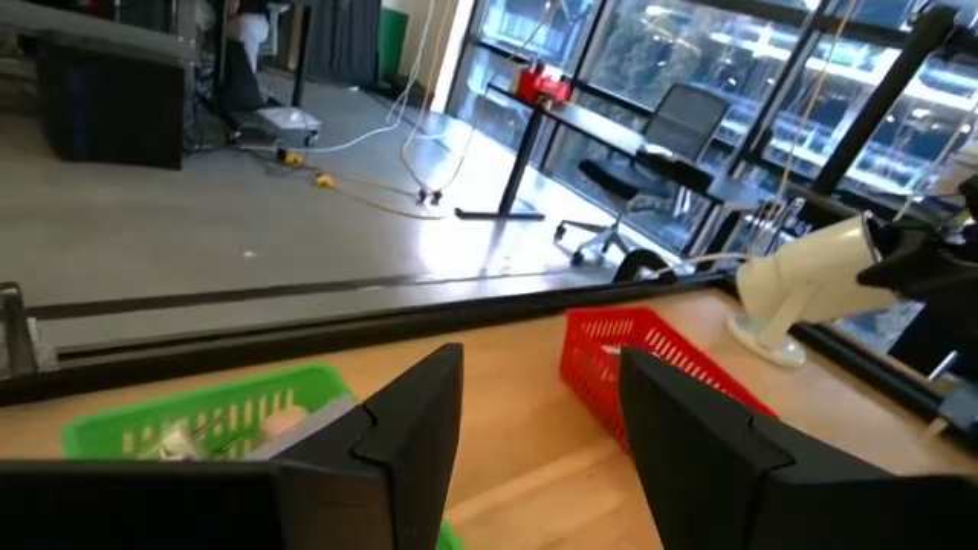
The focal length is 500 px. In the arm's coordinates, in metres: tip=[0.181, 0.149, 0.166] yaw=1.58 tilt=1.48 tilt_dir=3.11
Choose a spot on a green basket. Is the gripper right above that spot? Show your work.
Green basket: at (222, 411)
Spot straight below the gripper: below the picture
Offset right in the picture ≈ -0.099 m
Offset up in the picture ≈ 0.094 m
Picture right, in the arm's axes = (cos(yaw), sin(yaw)) = (cos(1.58), sin(1.58)) = (-0.009, 1.000)
Picture up, in the arm's axes = (-sin(yaw), cos(yaw)) = (-1.000, -0.009)
Move = offset right · picture right + offset up · picture up = -0.099 · (-0.009, 1.000) + 0.094 · (-1.000, -0.009) = (-0.093, -0.100) m
Target = tip + move = (0.181, 0.149) + (-0.093, -0.100) = (0.088, 0.049) m
Distance to move = √((-0.093)² + (-0.100)²) = 0.137 m
Lined up (within 0.02 m)? 0.137 ≥ 0.02, so no
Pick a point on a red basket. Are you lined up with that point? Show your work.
Red basket: at (619, 329)
Spot straight below the gripper: below the picture
Offset right in the picture ≈ 0.162 m
Offset up in the picture ≈ 0.308 m
Picture right, in the arm's axes = (cos(yaw), sin(yaw)) = (cos(1.58), sin(1.58)) = (-0.009, 1.000)
Picture up, in the arm's axes = (-sin(yaw), cos(yaw)) = (-1.000, -0.009)
Move = offset right · picture right + offset up · picture up = 0.162 · (-0.009, 1.000) + 0.308 · (-1.000, -0.009) = (-0.309, 0.159) m
Target = tip + move = (0.181, 0.149) + (-0.309, 0.159) = (-0.128, 0.308) m
Distance to move = √((-0.309)² + 0.159²) = 0.348 m
Lined up (within 0.02 m)? 0.348 ≥ 0.02, so no
